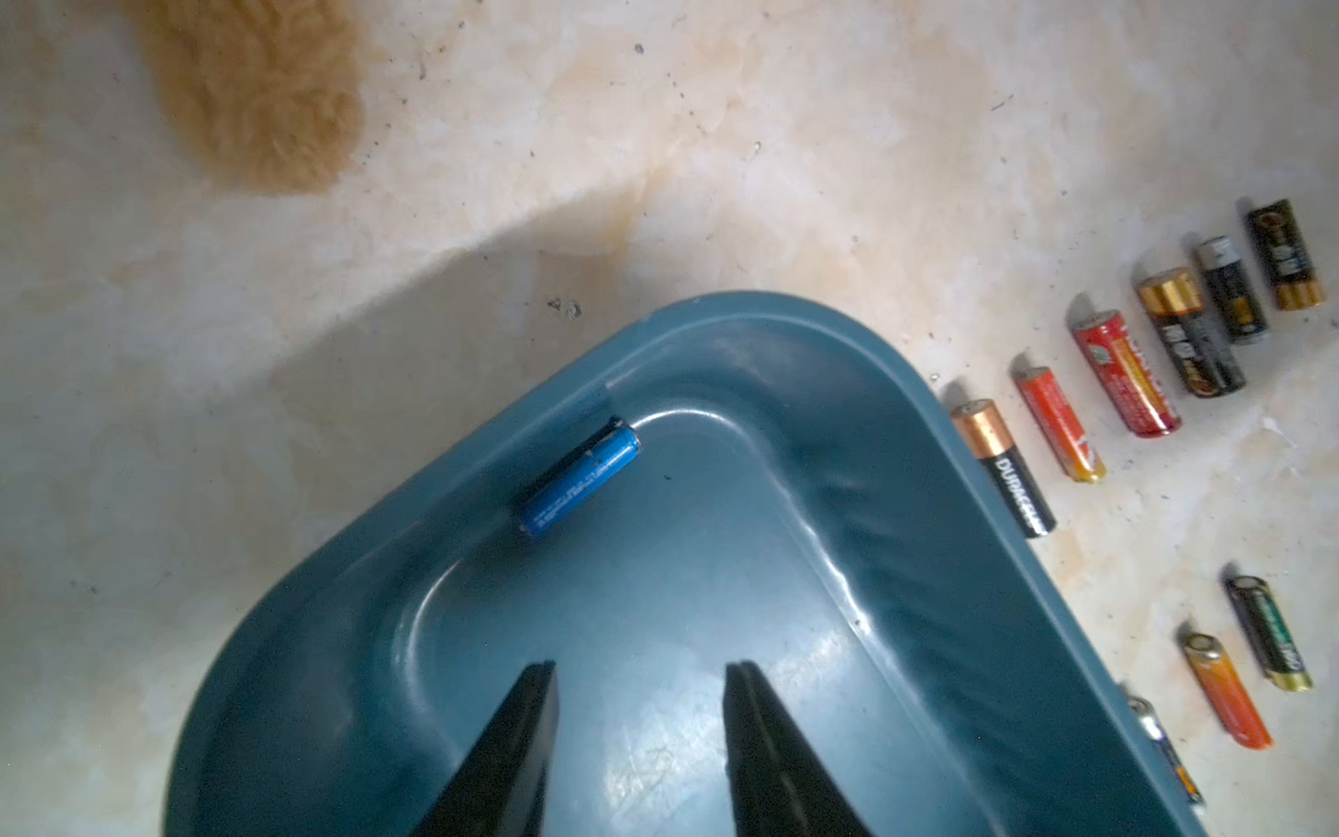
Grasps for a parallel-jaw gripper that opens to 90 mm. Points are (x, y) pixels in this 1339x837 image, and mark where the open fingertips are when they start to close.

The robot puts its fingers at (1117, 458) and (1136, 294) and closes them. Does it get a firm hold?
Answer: No

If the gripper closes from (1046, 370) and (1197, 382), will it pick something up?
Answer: No

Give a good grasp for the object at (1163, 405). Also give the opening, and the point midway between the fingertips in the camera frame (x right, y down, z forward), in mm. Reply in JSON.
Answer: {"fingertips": [[1073, 296], [1174, 454]], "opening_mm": 73, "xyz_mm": [187, -16, 185]}

